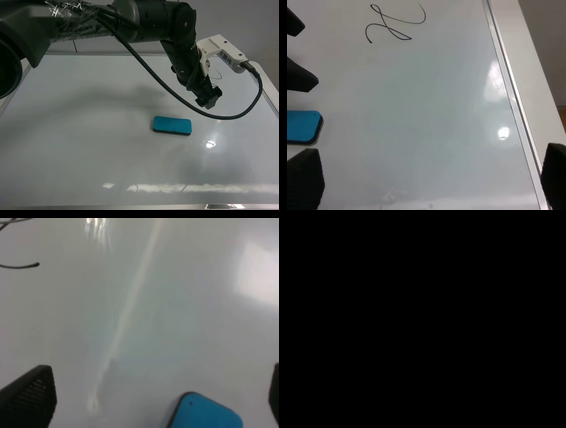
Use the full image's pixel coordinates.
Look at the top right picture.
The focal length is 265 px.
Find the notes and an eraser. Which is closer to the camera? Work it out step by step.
Notes: pixel (388, 27), depth: about 58.9 cm
Eraser: pixel (302, 127), depth: about 41.3 cm
Depths: 41.3 < 58.9
Answer: eraser
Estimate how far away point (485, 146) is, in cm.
42.1
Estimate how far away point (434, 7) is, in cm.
64.1
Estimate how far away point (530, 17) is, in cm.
90.9
